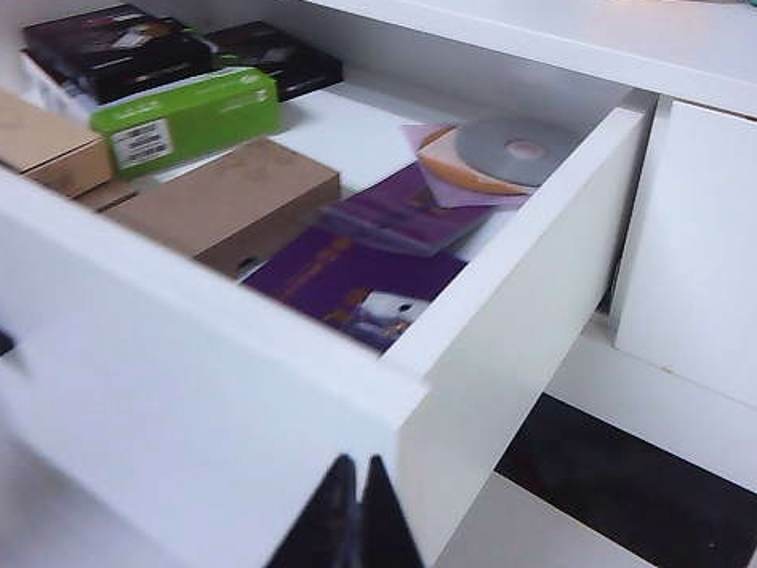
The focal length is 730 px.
Which way should the drawer at (x=196, y=400) slide to reach the farther side edge of the photo, right or left?
Answer:
Right
To tow the drawer at (x=196, y=400) toward the nearer side edge of the picture, do you pull it left?
Answer:
Yes
